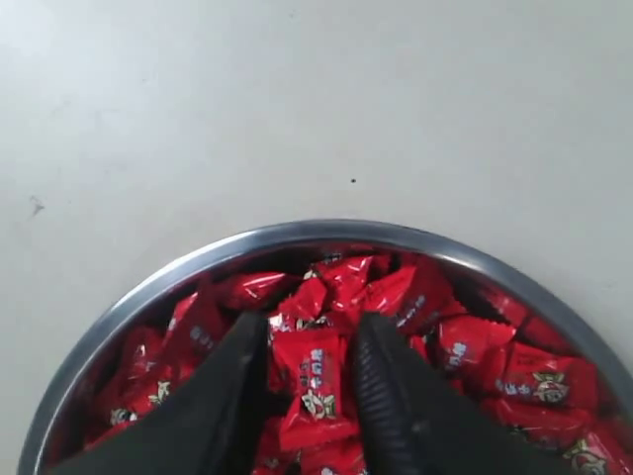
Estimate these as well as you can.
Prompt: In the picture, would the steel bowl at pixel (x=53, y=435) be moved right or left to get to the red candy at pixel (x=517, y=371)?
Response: right

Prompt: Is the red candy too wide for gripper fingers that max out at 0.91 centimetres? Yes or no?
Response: yes

